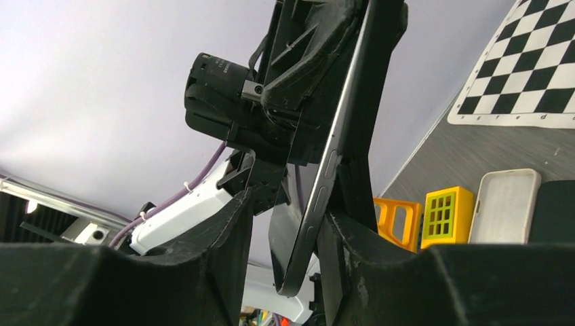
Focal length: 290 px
Need depth of the surface at (525,17) from the camera.
Answer: Estimated at 19.8 in.
distance from camera to the surface at (343,255)?
Answer: Estimated at 2.7 in.
depth of the surface at (100,100)
Answer: Approximately 25.1 in.
Tell me the distance between the camera and the surface at (519,50).
Answer: Around 19.1 in.
please estimate depth for the surface at (145,92)
Answer: 25.0 in or so.
What's the camera's distance to the surface at (507,28)?
Answer: The depth is 20.9 in.
